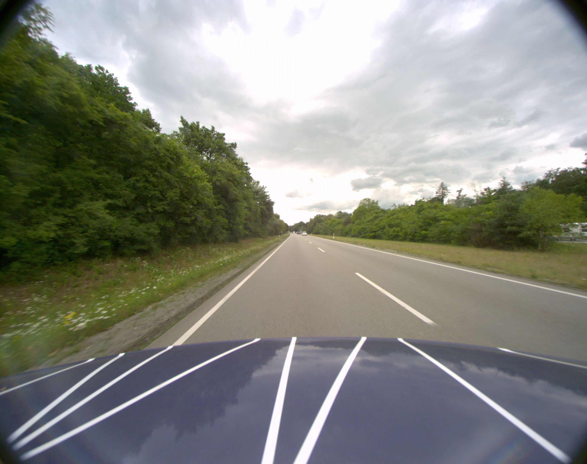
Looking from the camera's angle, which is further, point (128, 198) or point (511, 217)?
point (511, 217)

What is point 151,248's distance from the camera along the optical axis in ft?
29.6

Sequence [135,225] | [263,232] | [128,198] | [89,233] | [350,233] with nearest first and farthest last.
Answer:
[89,233] → [128,198] → [135,225] → [263,232] → [350,233]

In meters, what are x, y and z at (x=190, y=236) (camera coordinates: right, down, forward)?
(-6.77, 0.17, 13.39)

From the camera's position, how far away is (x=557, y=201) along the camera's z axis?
1549cm

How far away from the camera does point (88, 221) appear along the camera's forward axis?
666 centimetres

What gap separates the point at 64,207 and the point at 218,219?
10.4 m

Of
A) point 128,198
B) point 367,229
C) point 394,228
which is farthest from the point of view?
point 367,229

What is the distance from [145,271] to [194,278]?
2.40 metres

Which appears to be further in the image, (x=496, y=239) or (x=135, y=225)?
(x=496, y=239)

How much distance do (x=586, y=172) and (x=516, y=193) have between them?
58698 millimetres

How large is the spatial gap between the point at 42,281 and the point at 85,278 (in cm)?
101

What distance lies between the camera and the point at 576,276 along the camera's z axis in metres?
7.60

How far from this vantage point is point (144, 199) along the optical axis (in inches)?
396

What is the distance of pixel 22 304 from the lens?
4.72 meters

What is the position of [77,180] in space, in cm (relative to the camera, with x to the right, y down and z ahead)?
(-706, -175, 670)

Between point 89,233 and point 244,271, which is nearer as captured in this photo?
point 89,233

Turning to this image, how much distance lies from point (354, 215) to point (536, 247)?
53.4 metres

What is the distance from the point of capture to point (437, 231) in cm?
2522

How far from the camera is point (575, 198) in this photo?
1483cm

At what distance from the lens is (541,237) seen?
15281mm

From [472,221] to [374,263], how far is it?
19246 millimetres

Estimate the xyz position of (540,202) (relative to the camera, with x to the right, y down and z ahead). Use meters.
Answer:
(17.65, -2.30, 14.79)
